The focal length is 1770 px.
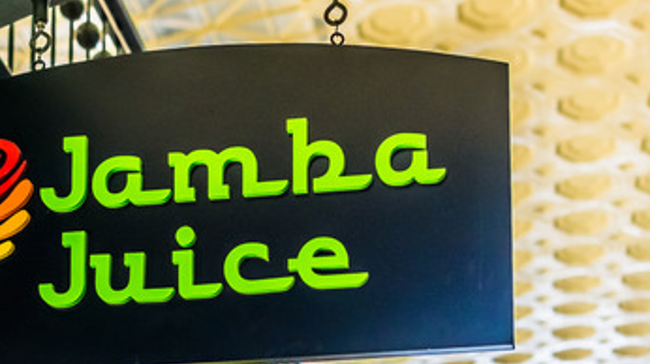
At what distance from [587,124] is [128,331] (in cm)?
1955

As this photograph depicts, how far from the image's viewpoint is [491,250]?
3.97 m

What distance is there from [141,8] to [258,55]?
16.6m

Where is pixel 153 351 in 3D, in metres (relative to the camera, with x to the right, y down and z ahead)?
(-0.39, 0.39, 3.99)

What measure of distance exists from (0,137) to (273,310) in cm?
84

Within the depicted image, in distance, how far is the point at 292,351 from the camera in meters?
3.88

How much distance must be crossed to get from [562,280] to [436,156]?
987 inches

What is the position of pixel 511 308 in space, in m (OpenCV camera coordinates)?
(0.41, 0.28, 3.91)

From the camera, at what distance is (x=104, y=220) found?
414 centimetres

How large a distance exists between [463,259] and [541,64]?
17.8 meters

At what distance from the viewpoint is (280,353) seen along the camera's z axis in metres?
3.89

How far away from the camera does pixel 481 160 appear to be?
4.08m

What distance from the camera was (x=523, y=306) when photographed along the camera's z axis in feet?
98.3

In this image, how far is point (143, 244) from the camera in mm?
4098

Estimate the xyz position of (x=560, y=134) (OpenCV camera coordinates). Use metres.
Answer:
(3.09, -0.63, 23.51)

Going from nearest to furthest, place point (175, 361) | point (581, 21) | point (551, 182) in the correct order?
point (175, 361)
point (581, 21)
point (551, 182)

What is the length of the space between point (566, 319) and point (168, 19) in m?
12.3

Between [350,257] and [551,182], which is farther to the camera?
[551,182]

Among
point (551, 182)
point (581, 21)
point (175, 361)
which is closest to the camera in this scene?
point (175, 361)

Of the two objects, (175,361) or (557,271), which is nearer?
(175,361)

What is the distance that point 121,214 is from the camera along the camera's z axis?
4.14 meters

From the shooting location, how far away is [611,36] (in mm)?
20955

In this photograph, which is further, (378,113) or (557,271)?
(557,271)
